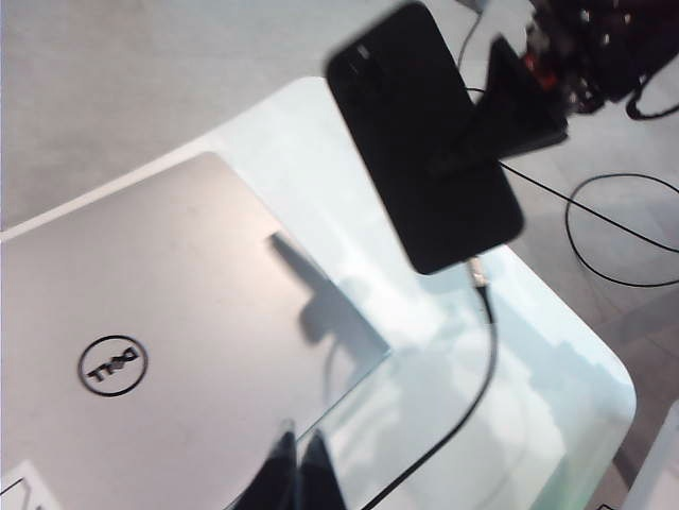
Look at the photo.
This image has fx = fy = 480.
From the camera's point of view, is the surface at (272, 329) more than 0.9 m away?
A. No B. Yes
A.

Depth-wise, how much farther is the surface at (464, 298) than the surface at (471, 242)?
A. 0.14 m B. 0.27 m
A.

depth check: the surface at (636, 140) vs the surface at (32, 442), which is farther
A. the surface at (636, 140) B. the surface at (32, 442)
A.

For this photo, is the surface at (82, 242) or the surface at (572, 94) closer to the camera?
A. the surface at (572, 94) B. the surface at (82, 242)
A.

Distance between the surface at (82, 242) and the surface at (32, 442) please
A. 0.07 m B. 0.43 m C. 0.13 m D. 0.24 m
C.

Roughly how far is the surface at (572, 94) from the surface at (272, 329) in the actual scene?
A. 0.13 m B. 0.24 m
B.

